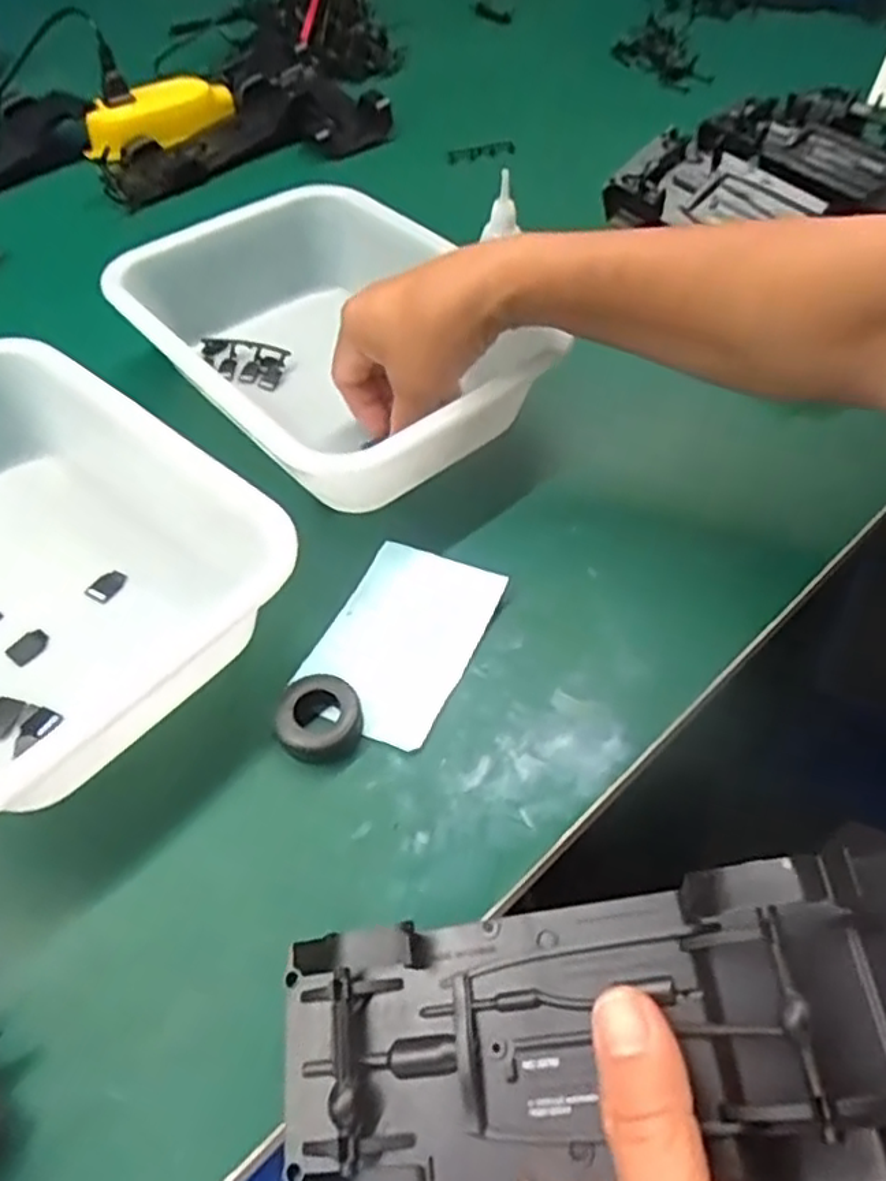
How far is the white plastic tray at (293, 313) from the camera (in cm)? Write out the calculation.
Edges: (206, 221), (474, 452)
True size: about 21.8 cm
Size in the image = sqrt((474 - 206)^2 + (452 - 221)^2) = 354 px
Focal length: about 780 px
Depth = focal length * true size / size in the image = 780 * 21.8 / 354 = 48.0 cm
